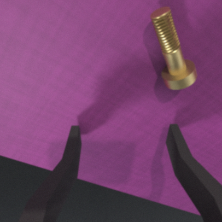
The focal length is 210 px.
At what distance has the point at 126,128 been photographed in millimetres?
165

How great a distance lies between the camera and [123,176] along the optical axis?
21.4 cm

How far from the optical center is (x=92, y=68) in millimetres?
128

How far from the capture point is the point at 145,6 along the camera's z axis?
0.345 feet

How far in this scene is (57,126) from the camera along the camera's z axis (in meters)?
0.160

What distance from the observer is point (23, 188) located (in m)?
1.648

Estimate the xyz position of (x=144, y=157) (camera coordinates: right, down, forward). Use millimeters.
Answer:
(31, 43, 194)

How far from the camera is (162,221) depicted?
2.267 m

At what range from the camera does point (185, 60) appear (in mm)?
123

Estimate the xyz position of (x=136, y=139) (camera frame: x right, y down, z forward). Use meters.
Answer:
(0.022, 0.024, 0.175)

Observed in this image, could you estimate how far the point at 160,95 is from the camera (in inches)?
5.70
